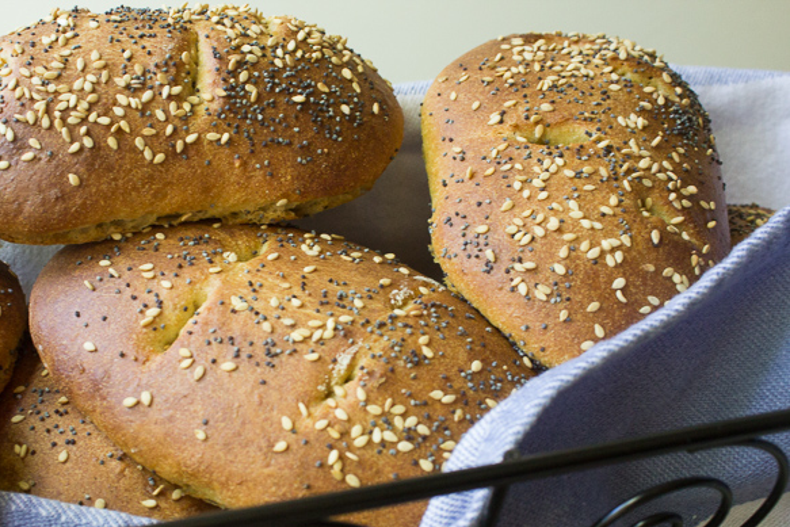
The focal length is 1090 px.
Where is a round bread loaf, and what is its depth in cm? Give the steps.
Position in the image: (270, 362)
Endpoints: (30, 317), (502, 398)
Apparent span = √((502 - 30)² + (398 - 317)²) = 479 px
Actual span ≈ 12.0 cm
Distance from the camera = focal length · actual span / apparent span = 1090 · 12.0 / 479 = 27.3 cm
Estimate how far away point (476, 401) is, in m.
0.270
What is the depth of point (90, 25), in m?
0.308
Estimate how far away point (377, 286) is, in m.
0.294
